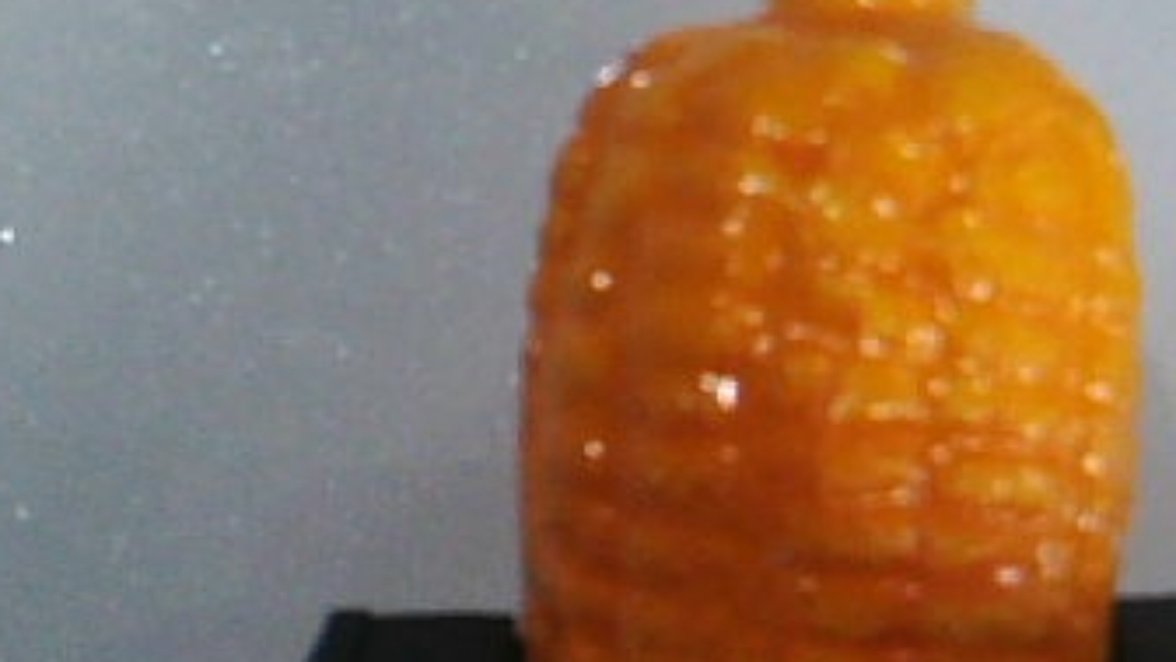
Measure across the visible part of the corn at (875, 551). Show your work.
Real size: about 3.6 cm
Edges: (526, 551), (1121, 551)
Size in pixels = 1121 - 526 = 595 px
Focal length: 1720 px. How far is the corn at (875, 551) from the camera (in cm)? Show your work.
Distance from the camera = focal length * real size / size in pixels = 1720 * 3.6 / 595 = 10.4 cm
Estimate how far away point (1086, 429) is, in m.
0.102
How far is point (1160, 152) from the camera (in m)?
0.149
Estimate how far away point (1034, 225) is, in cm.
10.1
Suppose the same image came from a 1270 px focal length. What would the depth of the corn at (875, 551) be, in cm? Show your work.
Distance from the camera = focal length * real size / size in pixels = 1270 * 3.6 / 595 = 7.7 cm
